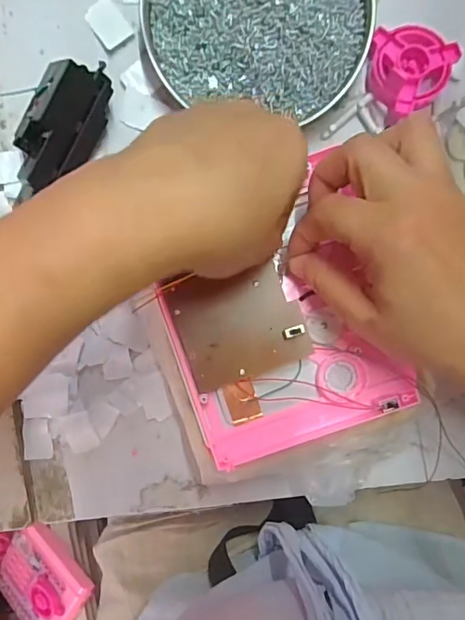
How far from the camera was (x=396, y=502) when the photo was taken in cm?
40.0

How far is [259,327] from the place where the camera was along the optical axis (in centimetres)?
29.6

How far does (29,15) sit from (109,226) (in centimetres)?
24.3

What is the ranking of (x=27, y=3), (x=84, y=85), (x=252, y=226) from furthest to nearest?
(x=27, y=3) > (x=84, y=85) > (x=252, y=226)

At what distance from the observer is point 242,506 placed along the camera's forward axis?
1.319 ft

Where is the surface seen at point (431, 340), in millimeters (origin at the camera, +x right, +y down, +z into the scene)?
(94, 16, 234)

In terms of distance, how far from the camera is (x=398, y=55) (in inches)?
12.97

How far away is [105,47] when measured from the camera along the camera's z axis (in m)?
0.336

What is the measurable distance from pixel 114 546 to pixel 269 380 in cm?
23.3

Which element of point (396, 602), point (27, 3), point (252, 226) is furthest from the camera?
point (27, 3)

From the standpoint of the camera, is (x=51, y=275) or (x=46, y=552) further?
(x=46, y=552)

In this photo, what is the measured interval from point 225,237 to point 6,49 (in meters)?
0.237

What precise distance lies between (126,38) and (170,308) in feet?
0.585

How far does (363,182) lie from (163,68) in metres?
0.155

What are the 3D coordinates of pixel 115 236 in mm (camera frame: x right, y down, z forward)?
(-41, -24, 172)

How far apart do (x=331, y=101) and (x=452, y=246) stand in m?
0.138

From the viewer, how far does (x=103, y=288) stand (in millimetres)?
173

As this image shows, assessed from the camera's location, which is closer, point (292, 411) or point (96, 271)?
point (96, 271)

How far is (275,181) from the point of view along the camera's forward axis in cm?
21.6

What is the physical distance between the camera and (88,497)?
0.326 meters

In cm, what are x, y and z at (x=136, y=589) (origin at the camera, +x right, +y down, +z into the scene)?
(-8.2, 23.9, 37.6)

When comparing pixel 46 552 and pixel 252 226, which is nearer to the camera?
pixel 252 226

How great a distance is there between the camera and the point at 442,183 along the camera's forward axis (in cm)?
24.7
